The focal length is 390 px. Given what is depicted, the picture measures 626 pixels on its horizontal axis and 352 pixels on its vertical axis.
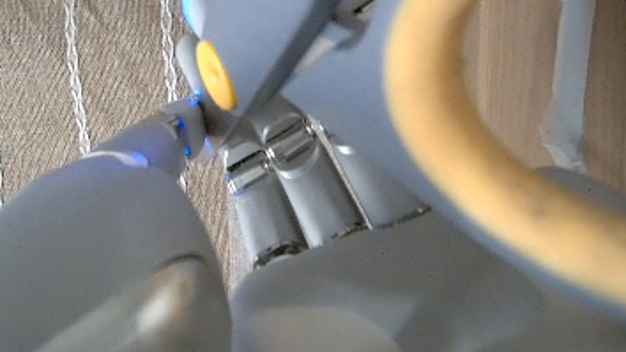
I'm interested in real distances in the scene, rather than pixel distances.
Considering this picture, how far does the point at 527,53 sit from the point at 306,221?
0.192 metres

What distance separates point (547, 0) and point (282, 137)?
0.182 meters

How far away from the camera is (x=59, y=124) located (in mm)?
436

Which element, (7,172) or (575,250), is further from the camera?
(7,172)

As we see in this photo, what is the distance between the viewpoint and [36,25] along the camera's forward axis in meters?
0.414

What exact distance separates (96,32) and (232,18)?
1.440 ft

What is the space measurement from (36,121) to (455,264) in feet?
1.651

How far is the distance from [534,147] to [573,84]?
0.152 feet

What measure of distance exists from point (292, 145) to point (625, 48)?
0.491ft

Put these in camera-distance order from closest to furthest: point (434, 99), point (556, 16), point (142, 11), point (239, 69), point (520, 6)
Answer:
point (434, 99), point (239, 69), point (556, 16), point (520, 6), point (142, 11)

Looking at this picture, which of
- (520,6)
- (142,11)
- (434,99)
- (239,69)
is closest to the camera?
(434,99)

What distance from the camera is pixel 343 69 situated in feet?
0.177

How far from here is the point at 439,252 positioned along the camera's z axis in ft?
0.255

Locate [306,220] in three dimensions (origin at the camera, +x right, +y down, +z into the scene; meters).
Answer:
(-0.002, 0.011, 0.110)

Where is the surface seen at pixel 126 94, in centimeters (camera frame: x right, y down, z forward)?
(-21.4, -8.7, 43.4)

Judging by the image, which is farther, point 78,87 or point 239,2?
point 78,87

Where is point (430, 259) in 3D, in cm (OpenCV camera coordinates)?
(2.2, 1.4, 7.6)

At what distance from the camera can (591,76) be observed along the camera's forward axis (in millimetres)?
184

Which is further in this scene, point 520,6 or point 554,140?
point 520,6

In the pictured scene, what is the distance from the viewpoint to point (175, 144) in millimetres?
100

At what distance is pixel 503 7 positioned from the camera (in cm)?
25.5

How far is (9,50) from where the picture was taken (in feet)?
1.359

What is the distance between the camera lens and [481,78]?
288 millimetres
